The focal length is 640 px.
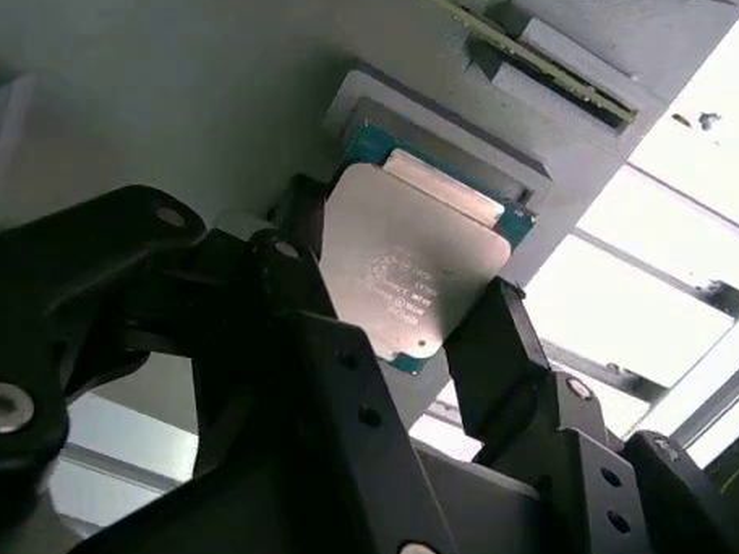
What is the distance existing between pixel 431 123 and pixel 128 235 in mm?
81

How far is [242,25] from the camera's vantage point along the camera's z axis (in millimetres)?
151

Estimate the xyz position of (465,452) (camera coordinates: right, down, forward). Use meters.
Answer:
(0.035, 0.063, 0.230)

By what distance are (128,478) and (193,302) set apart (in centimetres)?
16.4

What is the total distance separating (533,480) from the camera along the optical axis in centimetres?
9.9

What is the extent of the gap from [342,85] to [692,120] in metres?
0.095

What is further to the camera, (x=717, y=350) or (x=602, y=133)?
(x=717, y=350)

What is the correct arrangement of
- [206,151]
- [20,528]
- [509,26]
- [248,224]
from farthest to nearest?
[206,151], [509,26], [248,224], [20,528]

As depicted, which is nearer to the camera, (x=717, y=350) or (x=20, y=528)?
(x=20, y=528)

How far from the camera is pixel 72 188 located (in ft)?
0.559

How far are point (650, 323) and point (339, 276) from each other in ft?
0.364

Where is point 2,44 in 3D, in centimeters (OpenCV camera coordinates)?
(-8.8, -5.6, 15.2)

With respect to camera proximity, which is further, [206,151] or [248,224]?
[206,151]

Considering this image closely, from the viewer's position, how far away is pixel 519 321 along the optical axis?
138 mm

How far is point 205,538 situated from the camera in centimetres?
6.3

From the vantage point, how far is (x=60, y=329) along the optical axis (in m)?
0.080

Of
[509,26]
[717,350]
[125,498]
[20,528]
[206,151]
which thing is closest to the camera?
[20,528]

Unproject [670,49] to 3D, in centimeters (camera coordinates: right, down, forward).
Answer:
(7.1, -5.4, 15.3)

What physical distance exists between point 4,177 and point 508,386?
14.0 centimetres

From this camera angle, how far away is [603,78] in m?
0.135

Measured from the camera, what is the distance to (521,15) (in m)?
0.146

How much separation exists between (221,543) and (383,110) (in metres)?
0.109

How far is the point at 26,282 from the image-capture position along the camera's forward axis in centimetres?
7.6
